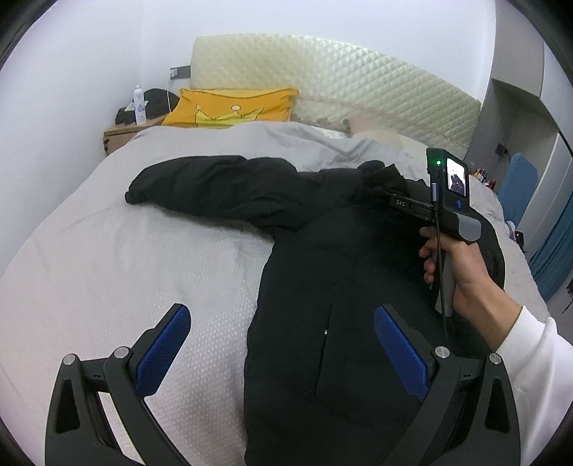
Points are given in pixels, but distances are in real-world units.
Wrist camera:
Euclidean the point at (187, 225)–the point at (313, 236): 24.1 cm
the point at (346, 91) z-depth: 93.4 cm
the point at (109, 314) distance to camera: 25.1 cm
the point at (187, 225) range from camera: 40.7 cm
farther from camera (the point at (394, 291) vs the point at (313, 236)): the point at (313, 236)
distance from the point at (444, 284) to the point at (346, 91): 110.3 cm
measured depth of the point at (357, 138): 67.5 cm
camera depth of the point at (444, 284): 23.4 cm
